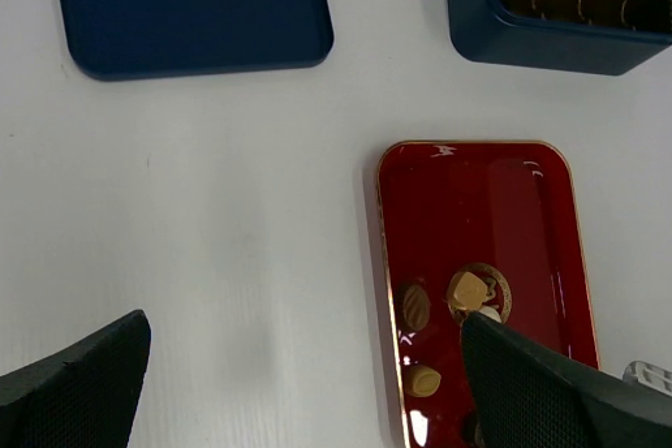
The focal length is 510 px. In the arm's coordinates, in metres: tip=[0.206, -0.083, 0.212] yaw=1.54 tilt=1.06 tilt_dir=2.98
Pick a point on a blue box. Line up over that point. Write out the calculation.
Blue box: pixel (492, 34)
Going straight down, the gripper lands at: (237, 340)
Error right in the image ≈ 0.181 m
Error up in the image ≈ 0.228 m
Image right, in the arm's axes = (cos(yaw), sin(yaw)) = (cos(1.54), sin(1.54)) = (0.031, 1.000)
Image up, in the arm's axes = (-sin(yaw), cos(yaw)) = (-1.000, 0.031)
Move = error right × image right + error up × image up = 0.181 × (0.031, 1.000) + 0.228 × (-1.000, 0.031) = (-0.222, 0.188) m
Target = tip + move = (0.206, -0.083) + (-0.222, 0.188) = (-0.016, 0.105) m
Distance to move = √((-0.222)² + 0.188²) = 0.291 m
Lined up before the move (within 0.02 m)? 0.291 ≥ 0.02, so no
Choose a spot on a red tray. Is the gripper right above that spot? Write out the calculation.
Red tray: pixel (485, 209)
Going straight down, the gripper lands at: (237, 340)
Error right in the image ≈ 0.190 m
Error up in the image ≈ 0.103 m
Image right, in the arm's axes = (cos(yaw), sin(yaw)) = (cos(1.54), sin(1.54)) = (0.031, 1.000)
Image up, in the arm's axes = (-sin(yaw), cos(yaw)) = (-1.000, 0.031)
Move = error right × image right + error up × image up = 0.190 × (0.031, 1.000) + 0.103 × (-1.000, 0.031) = (-0.097, 0.193) m
Target = tip + move = (0.206, -0.083) + (-0.097, 0.193) = (0.109, 0.110) m
Distance to move = √((-0.097)² + 0.193²) = 0.216 m
Lined up (within 0.02 m)? 0.216 ≥ 0.02, so no
